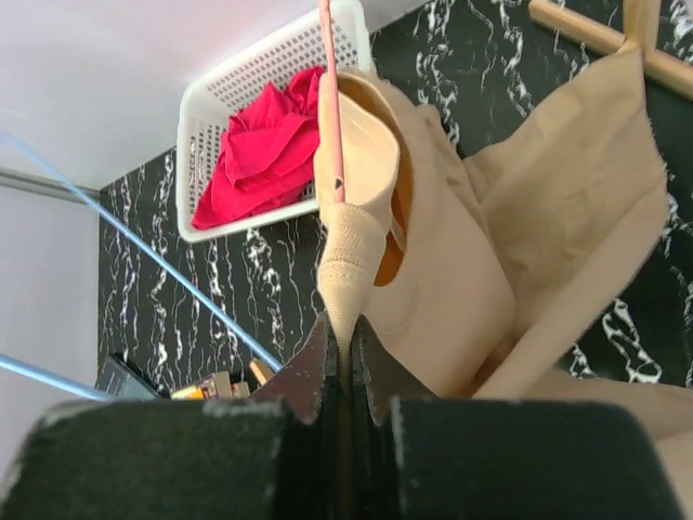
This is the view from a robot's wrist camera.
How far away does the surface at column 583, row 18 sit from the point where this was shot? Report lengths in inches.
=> The depth is 17.5 inches.
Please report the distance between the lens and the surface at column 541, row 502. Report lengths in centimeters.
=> Its depth is about 2.9 centimeters.
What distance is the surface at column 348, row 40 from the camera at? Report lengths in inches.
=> Depth: 22.7 inches.
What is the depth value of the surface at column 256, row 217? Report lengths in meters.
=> Its depth is about 0.557 meters.
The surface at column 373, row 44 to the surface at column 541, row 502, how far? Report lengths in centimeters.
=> roughly 68.6 centimeters
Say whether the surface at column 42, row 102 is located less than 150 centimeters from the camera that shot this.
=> Yes.
